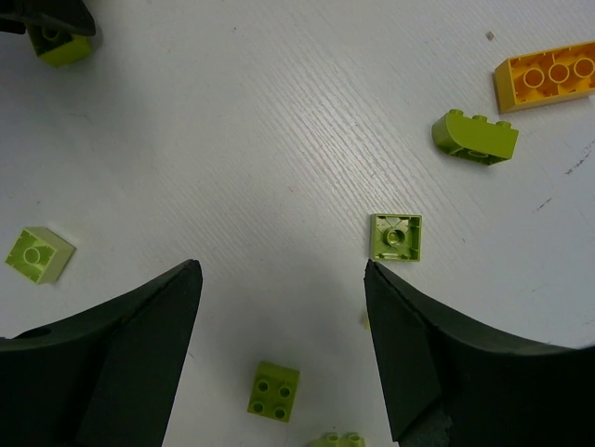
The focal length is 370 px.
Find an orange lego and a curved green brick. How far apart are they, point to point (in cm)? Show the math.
Orange lego: at (556, 74), depth: about 24.1 cm
Curved green brick: at (482, 142), depth: about 23.3 cm
Offset in the image plane: about 7.2 cm
Depth offset = 24.1 - 23.3 = 0.8 cm
Total distance = sqrt(offset in the image plane^2 + depth offset^2) = sqrt(7.2^2 + 0.8^2) = 7.2 cm
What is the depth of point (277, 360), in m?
0.278
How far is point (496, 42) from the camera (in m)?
0.260
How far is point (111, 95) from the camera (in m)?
0.283
